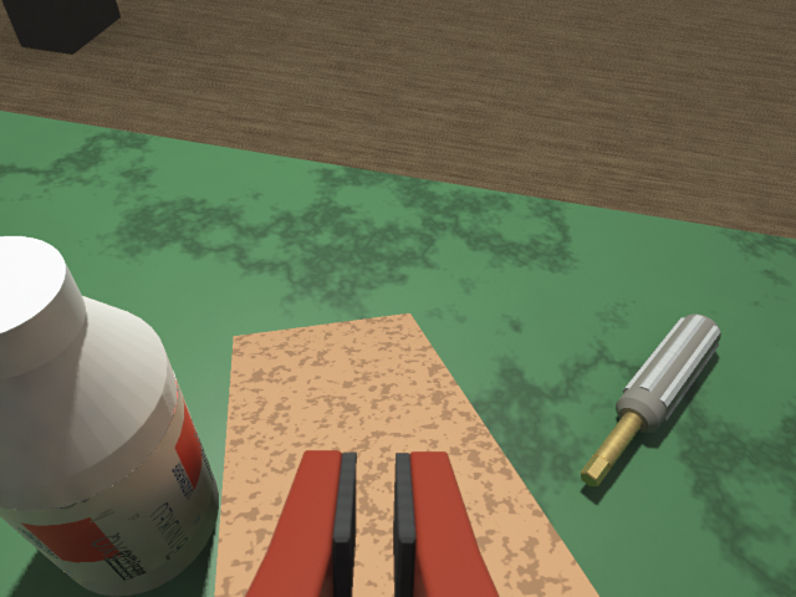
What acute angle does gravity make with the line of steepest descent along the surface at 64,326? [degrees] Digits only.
0

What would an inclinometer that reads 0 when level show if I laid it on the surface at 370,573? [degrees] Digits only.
27

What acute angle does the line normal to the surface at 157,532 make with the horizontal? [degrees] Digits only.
0

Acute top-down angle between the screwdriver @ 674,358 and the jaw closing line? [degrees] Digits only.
46

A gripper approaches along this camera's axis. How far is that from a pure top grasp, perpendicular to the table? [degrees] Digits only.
42

